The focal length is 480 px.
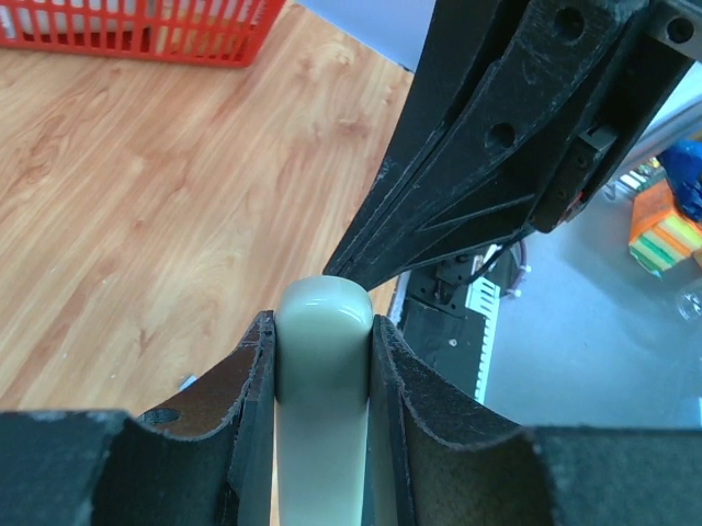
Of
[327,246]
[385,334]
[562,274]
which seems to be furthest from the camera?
[562,274]

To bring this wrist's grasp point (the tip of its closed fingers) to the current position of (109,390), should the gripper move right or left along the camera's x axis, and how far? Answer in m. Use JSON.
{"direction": "left", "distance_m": 0.185}

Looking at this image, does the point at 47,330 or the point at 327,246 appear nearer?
the point at 47,330

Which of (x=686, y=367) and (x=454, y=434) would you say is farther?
(x=686, y=367)

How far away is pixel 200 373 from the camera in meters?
0.403

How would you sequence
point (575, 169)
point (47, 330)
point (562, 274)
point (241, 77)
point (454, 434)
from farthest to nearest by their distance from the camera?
1. point (562, 274)
2. point (241, 77)
3. point (47, 330)
4. point (575, 169)
5. point (454, 434)

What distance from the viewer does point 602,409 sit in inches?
22.87

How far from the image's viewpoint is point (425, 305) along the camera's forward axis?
52.5 cm

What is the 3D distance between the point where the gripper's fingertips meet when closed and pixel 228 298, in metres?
0.311

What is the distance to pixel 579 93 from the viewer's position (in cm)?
13.0

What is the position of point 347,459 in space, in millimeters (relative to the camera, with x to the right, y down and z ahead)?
(-1, 60, 145)

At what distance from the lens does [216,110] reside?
0.522 meters

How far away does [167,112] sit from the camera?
1.621 feet

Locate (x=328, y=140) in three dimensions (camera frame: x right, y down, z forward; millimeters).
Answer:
(-28, -147, 572)

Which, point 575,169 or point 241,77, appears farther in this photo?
point 241,77

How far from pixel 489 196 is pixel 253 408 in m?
0.121

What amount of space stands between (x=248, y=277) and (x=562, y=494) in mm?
438

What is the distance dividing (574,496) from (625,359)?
2.298 feet

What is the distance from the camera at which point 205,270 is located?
442mm

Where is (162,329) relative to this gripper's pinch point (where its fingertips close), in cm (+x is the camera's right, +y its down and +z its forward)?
(-15.5, 3.9, 25.5)

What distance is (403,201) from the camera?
0.157 meters

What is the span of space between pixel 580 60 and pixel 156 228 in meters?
0.401

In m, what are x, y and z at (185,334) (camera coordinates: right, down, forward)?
(-0.145, 0.063, 0.410)

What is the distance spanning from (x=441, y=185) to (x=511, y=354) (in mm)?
451

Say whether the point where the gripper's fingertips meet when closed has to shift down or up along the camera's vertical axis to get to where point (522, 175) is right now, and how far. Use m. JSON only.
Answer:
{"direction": "up", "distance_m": 0.049}

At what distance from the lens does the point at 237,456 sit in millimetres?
69

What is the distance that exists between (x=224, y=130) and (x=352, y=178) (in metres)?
0.155
